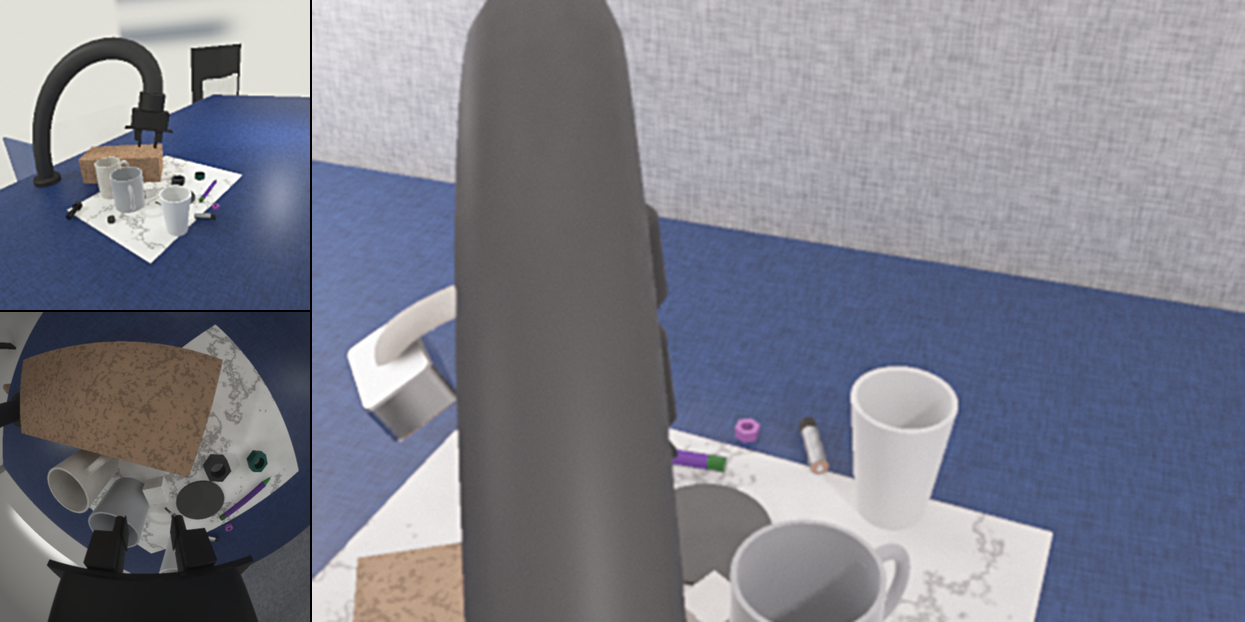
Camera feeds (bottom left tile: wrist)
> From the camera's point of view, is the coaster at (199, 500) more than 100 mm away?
yes
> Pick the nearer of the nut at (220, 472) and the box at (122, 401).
box
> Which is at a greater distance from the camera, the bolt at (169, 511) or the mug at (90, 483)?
bolt
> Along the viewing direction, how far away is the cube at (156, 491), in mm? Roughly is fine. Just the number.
220
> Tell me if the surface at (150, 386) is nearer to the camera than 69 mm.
no
